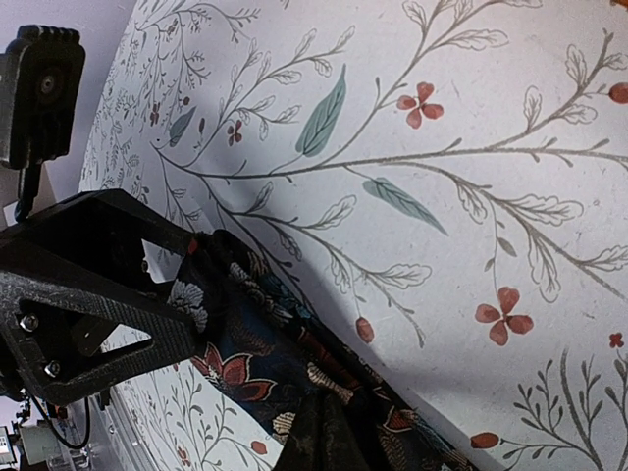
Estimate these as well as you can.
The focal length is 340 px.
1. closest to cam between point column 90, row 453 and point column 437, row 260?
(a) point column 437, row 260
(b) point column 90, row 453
(a)
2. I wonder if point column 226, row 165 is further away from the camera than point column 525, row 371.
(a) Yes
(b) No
(a)
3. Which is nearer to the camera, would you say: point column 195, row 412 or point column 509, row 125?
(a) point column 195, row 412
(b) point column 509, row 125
(b)
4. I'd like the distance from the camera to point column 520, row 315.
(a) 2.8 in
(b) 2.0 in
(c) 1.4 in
(a)
